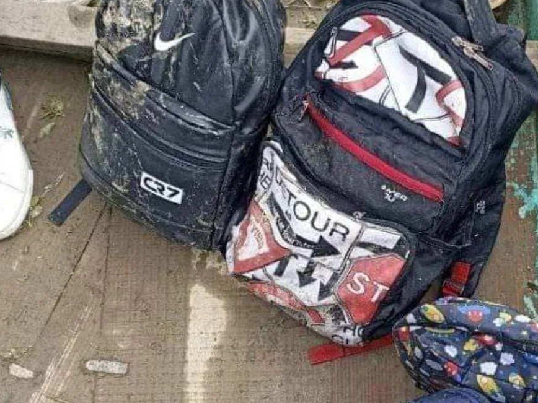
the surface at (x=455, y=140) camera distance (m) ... 1.19
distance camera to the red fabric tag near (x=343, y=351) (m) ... 1.35
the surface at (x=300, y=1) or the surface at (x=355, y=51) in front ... surface at (x=355, y=51)
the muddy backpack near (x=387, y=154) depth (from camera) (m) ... 1.20
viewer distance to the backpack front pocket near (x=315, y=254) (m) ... 1.25
